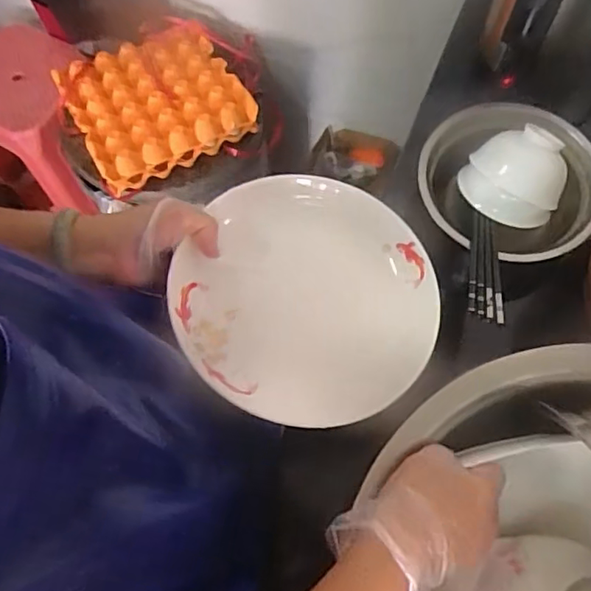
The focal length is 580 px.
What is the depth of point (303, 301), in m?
0.470
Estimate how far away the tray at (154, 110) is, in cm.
106.3
